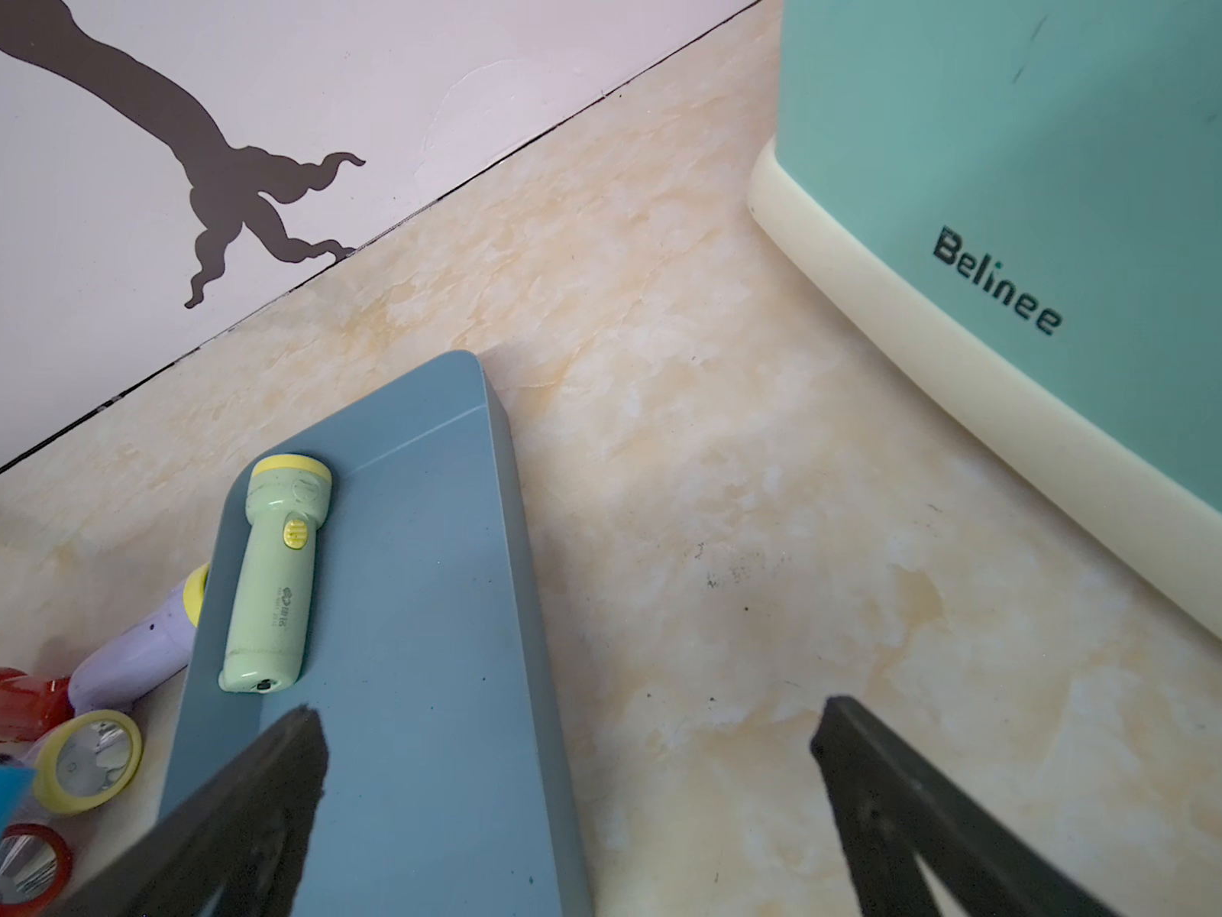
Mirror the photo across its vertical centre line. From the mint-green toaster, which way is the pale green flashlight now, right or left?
right
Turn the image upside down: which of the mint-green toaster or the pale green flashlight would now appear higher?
the pale green flashlight
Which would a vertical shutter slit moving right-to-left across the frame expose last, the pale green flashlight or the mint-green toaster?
the pale green flashlight
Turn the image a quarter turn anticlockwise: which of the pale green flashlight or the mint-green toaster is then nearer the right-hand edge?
the pale green flashlight
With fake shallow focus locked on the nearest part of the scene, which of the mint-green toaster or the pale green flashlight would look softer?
the pale green flashlight
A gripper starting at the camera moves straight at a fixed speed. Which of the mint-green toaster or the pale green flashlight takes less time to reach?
the mint-green toaster
